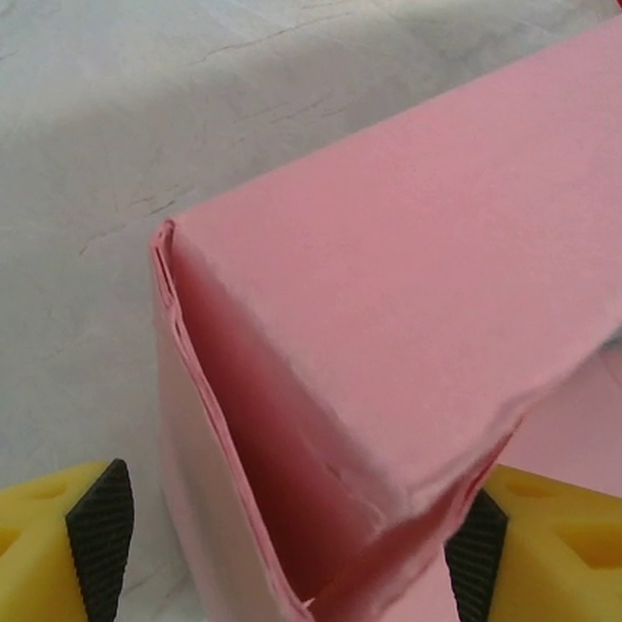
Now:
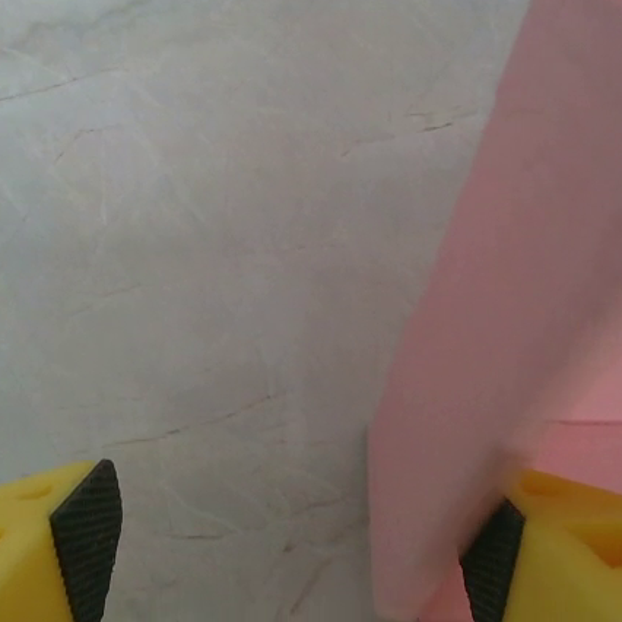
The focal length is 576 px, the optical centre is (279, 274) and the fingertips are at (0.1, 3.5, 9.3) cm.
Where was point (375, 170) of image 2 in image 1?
[114, 259]
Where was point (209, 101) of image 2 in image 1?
out of view
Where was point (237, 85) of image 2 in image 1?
out of view
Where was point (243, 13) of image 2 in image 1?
out of view
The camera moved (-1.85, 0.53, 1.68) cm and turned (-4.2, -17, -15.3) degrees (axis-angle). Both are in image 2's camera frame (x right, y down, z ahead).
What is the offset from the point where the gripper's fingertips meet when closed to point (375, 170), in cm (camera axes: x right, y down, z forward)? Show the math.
In image 1: (114, 259)
Lens distortion: small
With the camera's turn undone = (114, 259) rotated by (4.2, 17, 15.3) degrees = (302, 199)
Disparity in x = 302 − 375 = -73 px
Pixels from centre = 302 − 279 = 23 px
Depth = (focal length × move right − pixels from centre × move ahead) ÷ disparity = (576 × (-1.85) − 23 × 1.68) ÷ (-73) = (-1065.6 − 38.64) ÷ (-73) = -1104.24 ÷ (-73) = 15.1 cm
Right of the camera = (x − centre x) × depth ÷ focal length = (375 − 279) × 15.1 ÷ 576 = 2.5 cm
Down from the camera = (y − centre y) × depth ÷ focal length = (170 − 274) × 15.1 ÷ 576 = -2.7 cm
From the fingertips = (right, down, depth) − fingertips = (2.5, -2.7, 15.1) − (0.1, 3.5, 9.3) = (2.4, -6.2, 5.8) cm
Would closing now pinch that exact spot? no
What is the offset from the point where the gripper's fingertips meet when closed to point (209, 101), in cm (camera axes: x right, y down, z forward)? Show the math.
In image 1: out of view, so can't triangulate
Estimated depth ≈ 14.7 cm
Right of the camera = (x − centre x) × depth ÷ focal length = (209 − 279) × 14.7 ÷ 576 = -1.8 cm
Down from the camera = (y − centre y) × depth ÷ focal length = (101 − 274) × 14.7 ÷ 576 = -4.4 cm
From the fingertips = (right, down, depth) − fingertips = (-1.8, -4.4, 14.7) − (0.1, 3.5, 9.3) = (-1.9, -7.9, 5.4) cm
Would closing now pinch that exact spot? no
